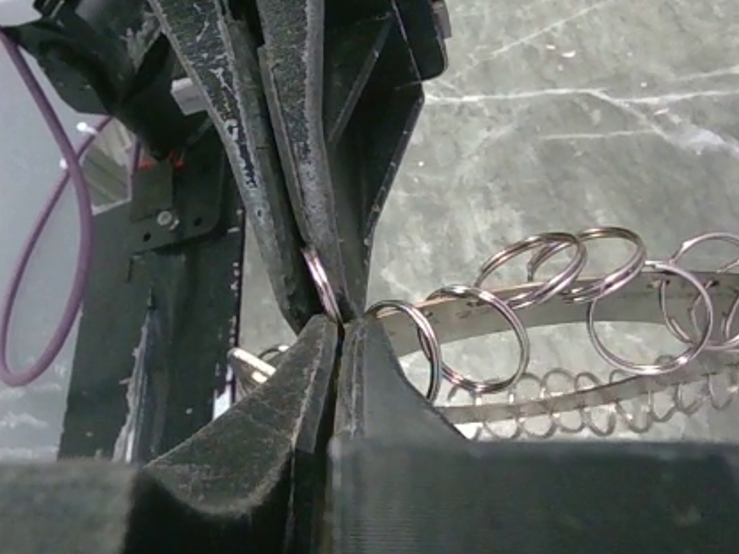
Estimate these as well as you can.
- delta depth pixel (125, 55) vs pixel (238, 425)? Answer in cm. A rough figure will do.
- 34 centimetres
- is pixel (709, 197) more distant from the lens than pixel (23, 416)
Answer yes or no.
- no
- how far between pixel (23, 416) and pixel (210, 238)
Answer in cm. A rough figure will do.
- 16 centimetres
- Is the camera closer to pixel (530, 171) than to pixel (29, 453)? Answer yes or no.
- yes
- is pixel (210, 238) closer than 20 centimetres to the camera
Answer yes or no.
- no
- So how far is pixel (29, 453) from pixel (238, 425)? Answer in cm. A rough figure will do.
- 43 centimetres
